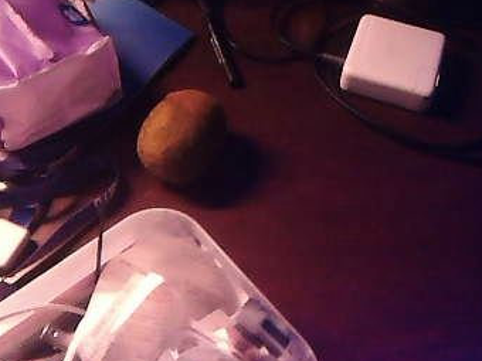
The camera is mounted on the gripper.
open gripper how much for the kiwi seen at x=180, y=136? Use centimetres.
6.1 centimetres
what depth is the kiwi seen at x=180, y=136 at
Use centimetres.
44.9 centimetres
